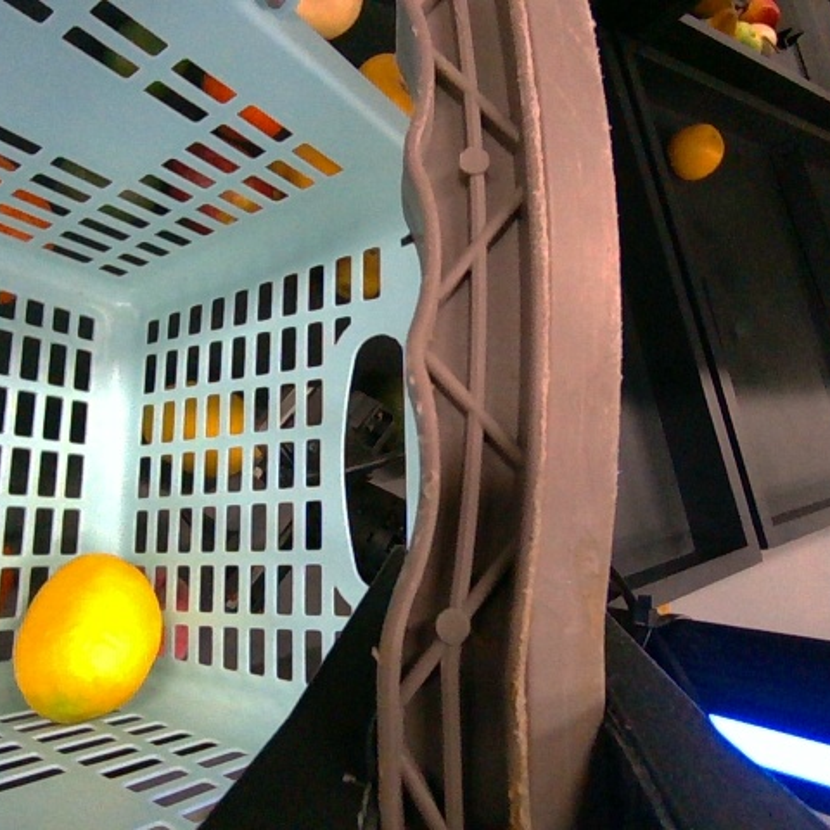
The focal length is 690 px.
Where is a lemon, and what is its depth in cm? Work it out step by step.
Position in the image: (92, 626)
Edges: (28, 610), (148, 670)
Size in pixels = √((148 − 28)² + (670 − 610)²) = 134 px
Physical size ≈ 5.7 cm
Depth = focal length × physical size ÷ size in pixels = 690 × 5.7 ÷ 134 = 29.4 cm
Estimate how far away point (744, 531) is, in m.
0.822
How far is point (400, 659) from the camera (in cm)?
6.6
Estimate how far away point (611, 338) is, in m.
0.075
